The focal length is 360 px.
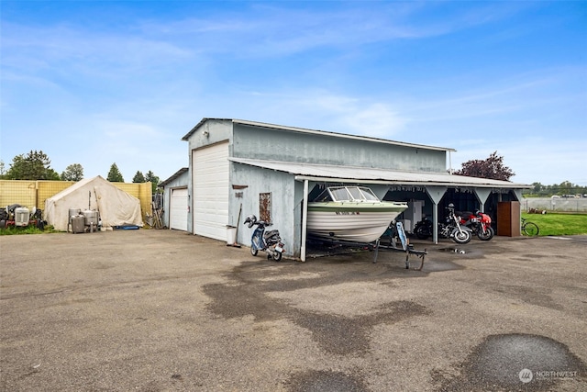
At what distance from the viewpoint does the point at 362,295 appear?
7121 mm

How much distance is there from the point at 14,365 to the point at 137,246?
10.7 meters

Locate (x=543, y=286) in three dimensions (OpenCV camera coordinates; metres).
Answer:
(5.46, 1.98, 7.79)

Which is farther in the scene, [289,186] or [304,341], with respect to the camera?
[289,186]

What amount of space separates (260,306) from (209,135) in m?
13.2

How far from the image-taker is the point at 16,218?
20.1 meters

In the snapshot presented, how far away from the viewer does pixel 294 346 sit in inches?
182

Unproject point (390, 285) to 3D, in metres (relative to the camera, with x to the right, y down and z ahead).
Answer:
(2.16, 1.99, 7.98)

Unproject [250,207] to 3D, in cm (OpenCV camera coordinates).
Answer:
(-168, 47, 1405)

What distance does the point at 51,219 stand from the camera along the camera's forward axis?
68.2 ft

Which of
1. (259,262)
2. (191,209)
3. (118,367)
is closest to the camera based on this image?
(118,367)

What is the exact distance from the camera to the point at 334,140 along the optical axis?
2047 centimetres

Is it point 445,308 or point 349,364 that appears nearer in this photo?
point 349,364

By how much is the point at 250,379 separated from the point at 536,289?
6751 millimetres

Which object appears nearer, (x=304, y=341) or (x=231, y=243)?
(x=304, y=341)

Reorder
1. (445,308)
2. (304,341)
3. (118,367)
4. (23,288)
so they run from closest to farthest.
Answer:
(118,367)
(304,341)
(445,308)
(23,288)

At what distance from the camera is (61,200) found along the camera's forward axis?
2044 cm

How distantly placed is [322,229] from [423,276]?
12.4ft

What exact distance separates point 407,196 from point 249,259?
1235 centimetres

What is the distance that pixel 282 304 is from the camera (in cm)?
651

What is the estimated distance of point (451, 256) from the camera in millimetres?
12078

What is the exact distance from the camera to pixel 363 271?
952 cm

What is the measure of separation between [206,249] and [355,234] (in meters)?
5.84
